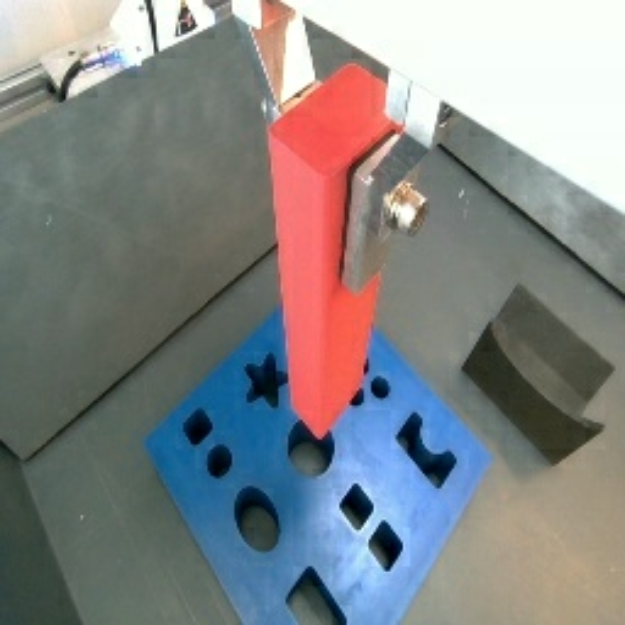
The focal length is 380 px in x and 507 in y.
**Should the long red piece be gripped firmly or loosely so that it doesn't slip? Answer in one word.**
Firmly

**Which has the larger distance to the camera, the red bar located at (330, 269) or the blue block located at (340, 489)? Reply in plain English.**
Comparing how far the red bar located at (330, 269) and the blue block located at (340, 489) are from the camera, the farther is the blue block.

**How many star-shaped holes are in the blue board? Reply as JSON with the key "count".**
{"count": 1}

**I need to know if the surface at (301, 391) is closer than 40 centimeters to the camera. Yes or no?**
Yes.

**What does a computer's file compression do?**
It re-encodes data so that a file takes up less storage space.

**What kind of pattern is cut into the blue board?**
It has holes cut in a variety of shapes, such as a star, ovals and squares.

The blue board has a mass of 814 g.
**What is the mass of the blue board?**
814 g

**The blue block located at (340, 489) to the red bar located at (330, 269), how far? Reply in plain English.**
The actual distance between the blue block located at (340, 489) and the red bar located at (330, 269) is close to 23.2 centimeters.

